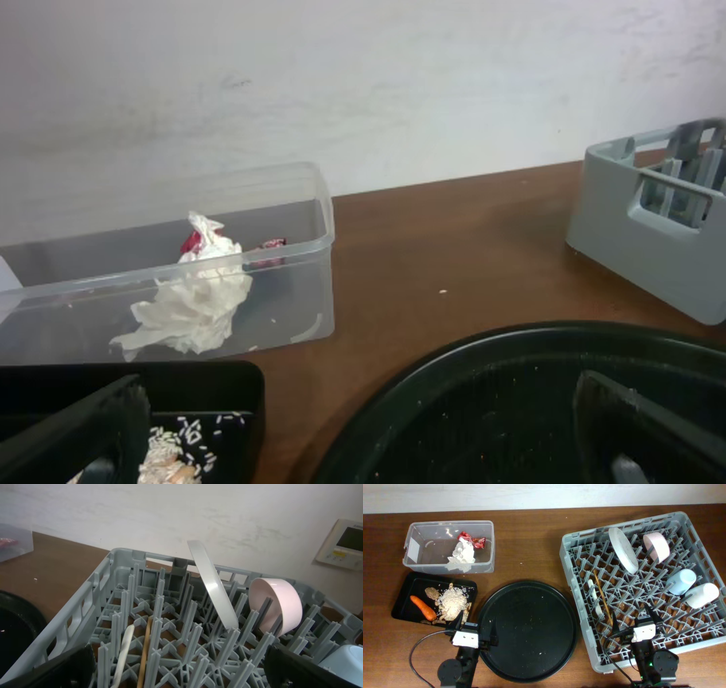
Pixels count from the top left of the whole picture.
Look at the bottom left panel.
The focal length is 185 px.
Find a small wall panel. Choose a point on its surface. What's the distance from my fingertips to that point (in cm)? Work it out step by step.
Where the fingertips would meet: pixel (179, 653), depth: about 9.5 cm
Small wall panel: pixel (340, 540), depth: about 54.9 cm
Ahead = object depth - fingertip depth = 54.9 - 9.5 = 45.4 cm
Right of the fingertips: about 48.5 cm
Down from the fingertips: about -17.0 cm
Straight-line distance = sqrt(ahead^2 + right^2 + down^2) = sqrt(45.4^2 + 48.5^2 + (-17.0)^2) = 68.6 cm
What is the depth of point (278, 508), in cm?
53.7
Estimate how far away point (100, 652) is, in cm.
19.6
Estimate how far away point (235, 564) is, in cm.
62.5
